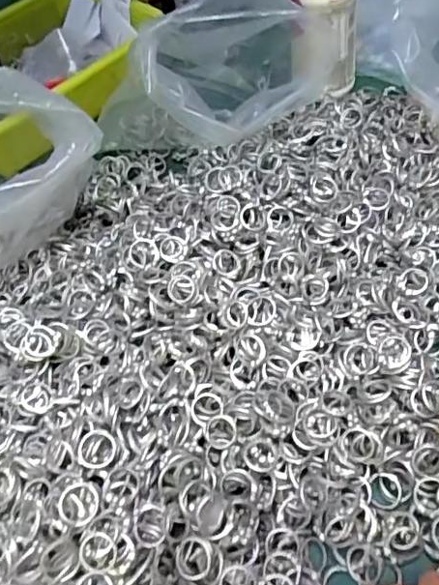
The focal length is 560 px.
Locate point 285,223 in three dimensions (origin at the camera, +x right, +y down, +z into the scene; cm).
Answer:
(5.3, -5.5, 44.1)

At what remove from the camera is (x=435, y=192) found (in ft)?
1.453

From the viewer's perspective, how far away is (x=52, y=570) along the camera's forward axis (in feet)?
1.025

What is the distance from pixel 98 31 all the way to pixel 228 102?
0.174 meters

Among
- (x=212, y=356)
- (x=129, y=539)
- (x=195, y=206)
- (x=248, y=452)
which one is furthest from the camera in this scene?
(x=195, y=206)

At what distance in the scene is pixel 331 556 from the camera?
12.72 inches

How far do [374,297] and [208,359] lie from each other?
12.3 cm

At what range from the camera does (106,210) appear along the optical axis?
0.506m

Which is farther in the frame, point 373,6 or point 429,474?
point 373,6

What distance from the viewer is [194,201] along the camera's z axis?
45.3 centimetres

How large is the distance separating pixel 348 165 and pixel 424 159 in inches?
2.67

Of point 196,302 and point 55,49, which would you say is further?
point 55,49

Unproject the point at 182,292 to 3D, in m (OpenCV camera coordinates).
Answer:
(-0.026, 0.000, 0.396)

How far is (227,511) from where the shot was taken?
312 millimetres

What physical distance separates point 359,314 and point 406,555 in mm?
151

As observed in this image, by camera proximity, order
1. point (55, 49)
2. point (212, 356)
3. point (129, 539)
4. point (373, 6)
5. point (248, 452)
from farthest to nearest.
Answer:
point (373, 6) → point (55, 49) → point (212, 356) → point (248, 452) → point (129, 539)

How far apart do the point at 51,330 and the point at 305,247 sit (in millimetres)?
192

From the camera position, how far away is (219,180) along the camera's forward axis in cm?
46.1

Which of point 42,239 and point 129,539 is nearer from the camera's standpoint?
point 129,539

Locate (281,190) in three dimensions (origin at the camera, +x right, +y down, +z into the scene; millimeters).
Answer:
(49, -80, 435)

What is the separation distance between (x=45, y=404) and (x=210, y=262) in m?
0.148

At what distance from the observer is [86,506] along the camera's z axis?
0.323 meters

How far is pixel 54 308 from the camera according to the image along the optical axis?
1.334ft
